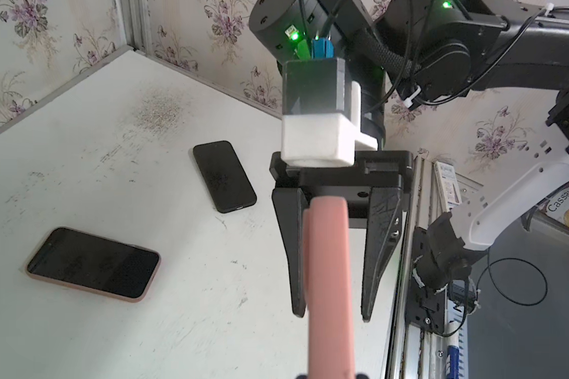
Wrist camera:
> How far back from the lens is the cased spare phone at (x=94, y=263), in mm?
475 millimetres
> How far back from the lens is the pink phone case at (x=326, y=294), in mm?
84 millimetres
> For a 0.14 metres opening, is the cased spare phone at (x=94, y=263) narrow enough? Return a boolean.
True
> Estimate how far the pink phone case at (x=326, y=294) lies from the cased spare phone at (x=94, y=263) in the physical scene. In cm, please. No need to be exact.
52 centimetres
